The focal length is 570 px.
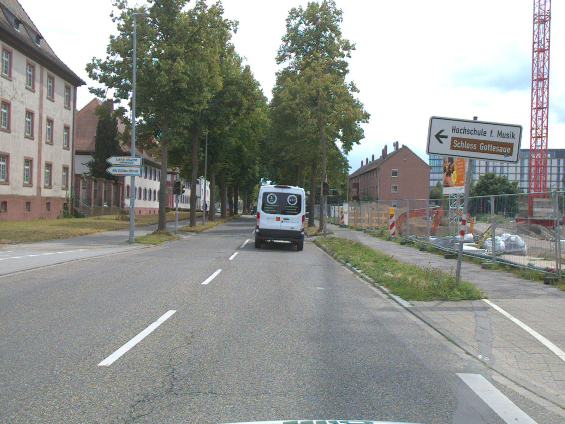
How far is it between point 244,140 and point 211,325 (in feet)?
188

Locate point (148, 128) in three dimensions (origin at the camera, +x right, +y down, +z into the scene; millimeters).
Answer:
(-8626, -5142, 37051)

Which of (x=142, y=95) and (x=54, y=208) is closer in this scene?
(x=142, y=95)

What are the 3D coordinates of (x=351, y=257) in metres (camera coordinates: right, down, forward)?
(2.18, 1.38, 17.97)

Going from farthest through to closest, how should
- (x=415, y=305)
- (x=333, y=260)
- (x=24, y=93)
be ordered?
(x=24, y=93), (x=333, y=260), (x=415, y=305)

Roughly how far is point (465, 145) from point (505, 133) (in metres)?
0.79

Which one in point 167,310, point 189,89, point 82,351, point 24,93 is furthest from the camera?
point 24,93

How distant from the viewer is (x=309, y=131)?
36.6m

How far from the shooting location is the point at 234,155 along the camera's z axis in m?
62.7

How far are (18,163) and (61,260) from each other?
2821 cm

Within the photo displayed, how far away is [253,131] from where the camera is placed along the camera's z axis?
62429mm

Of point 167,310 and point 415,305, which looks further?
point 415,305

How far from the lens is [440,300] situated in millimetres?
10294

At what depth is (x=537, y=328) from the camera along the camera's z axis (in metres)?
7.81

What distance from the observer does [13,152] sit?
129ft

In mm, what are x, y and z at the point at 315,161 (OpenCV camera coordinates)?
(2621, -3762, 44599)

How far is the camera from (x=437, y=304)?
10.0m

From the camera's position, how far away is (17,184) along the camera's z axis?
39999mm

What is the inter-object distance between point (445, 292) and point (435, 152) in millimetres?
2535

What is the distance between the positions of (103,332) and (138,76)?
20.3 meters

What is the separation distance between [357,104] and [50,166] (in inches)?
977

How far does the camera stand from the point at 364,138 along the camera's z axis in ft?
142

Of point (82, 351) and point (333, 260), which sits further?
point (333, 260)
